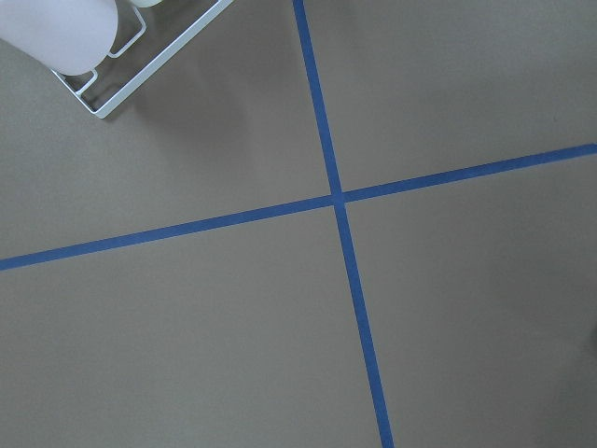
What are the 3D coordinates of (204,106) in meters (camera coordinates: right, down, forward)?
(-0.089, -0.113, 0.411)

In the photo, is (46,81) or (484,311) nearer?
(484,311)

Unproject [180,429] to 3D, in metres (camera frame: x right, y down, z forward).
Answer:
(-0.105, 0.181, 0.386)

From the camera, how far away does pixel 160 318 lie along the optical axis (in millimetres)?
395

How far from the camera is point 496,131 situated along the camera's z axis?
392mm

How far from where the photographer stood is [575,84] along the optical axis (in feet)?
1.29

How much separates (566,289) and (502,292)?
5.5cm

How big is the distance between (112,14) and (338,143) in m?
0.21

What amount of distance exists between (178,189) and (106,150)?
0.264 ft

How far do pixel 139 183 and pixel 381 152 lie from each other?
22.7 cm

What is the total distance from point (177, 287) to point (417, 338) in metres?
0.22

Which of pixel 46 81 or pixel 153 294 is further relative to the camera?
pixel 46 81

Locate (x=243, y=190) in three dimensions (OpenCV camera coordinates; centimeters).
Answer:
(-5.1, -3.3, 40.1)

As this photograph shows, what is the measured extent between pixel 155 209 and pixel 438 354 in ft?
0.94

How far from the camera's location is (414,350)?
37.9cm

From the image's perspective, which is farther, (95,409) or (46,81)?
(46,81)

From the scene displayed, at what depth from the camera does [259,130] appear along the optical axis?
0.41m

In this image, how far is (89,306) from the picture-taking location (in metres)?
0.40

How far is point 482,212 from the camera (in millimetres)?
386

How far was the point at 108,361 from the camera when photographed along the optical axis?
39.4 cm

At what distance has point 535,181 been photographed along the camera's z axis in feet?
1.27
